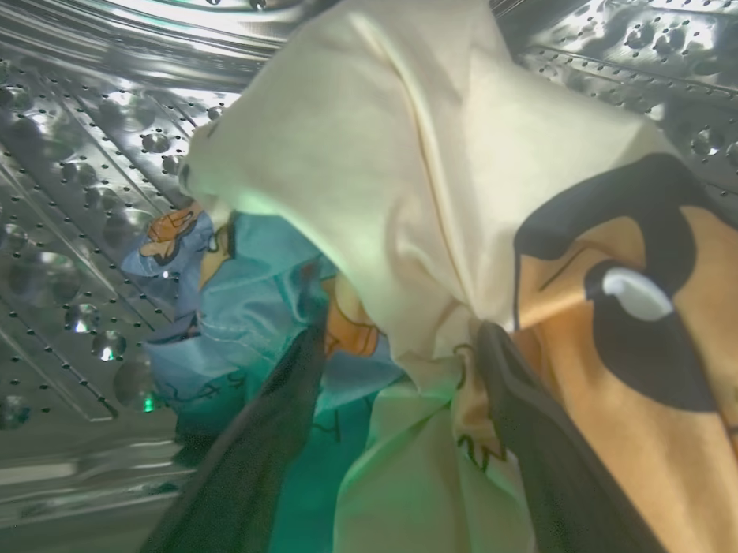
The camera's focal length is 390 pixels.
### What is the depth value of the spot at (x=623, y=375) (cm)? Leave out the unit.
8.4

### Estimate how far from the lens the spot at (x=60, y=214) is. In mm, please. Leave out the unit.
211

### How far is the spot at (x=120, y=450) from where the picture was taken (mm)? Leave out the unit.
187

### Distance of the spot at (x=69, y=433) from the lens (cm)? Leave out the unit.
18.1

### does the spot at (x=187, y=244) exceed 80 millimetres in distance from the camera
yes

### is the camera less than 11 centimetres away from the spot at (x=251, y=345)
no

